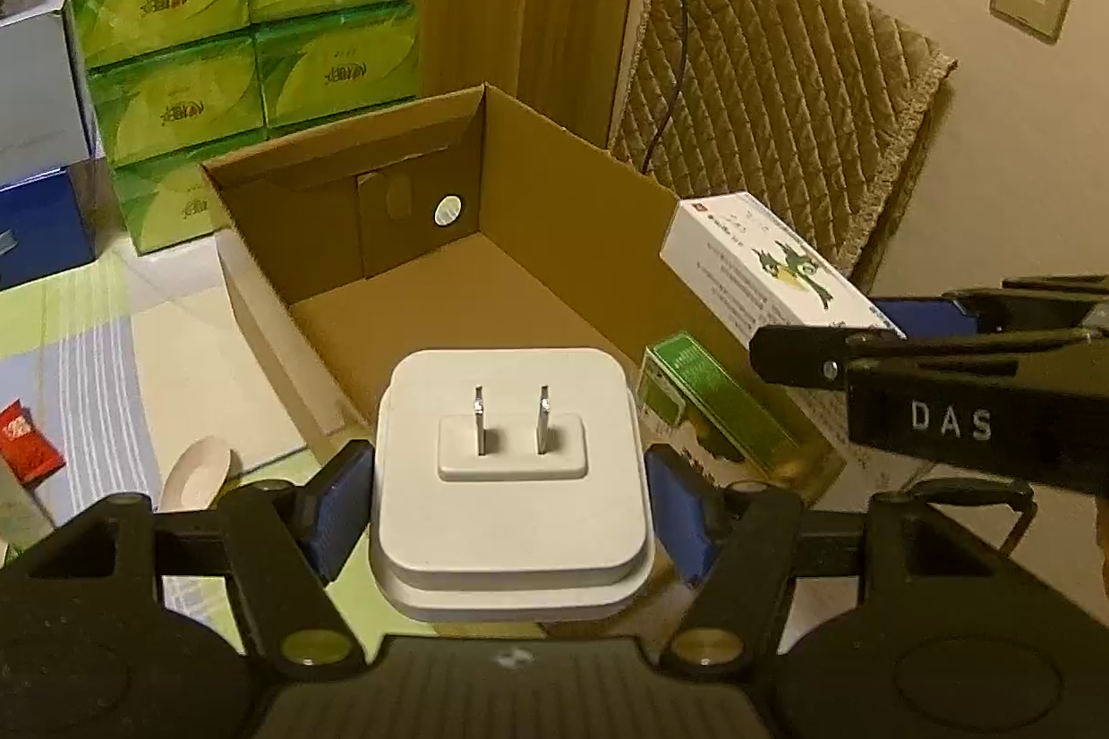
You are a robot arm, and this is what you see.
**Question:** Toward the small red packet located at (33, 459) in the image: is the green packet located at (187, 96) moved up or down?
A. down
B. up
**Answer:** A. down

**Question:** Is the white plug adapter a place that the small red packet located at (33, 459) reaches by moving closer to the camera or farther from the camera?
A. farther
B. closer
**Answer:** B. closer

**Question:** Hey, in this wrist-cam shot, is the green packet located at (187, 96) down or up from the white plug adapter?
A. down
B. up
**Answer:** B. up

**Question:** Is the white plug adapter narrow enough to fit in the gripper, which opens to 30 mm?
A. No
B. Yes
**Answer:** A. No

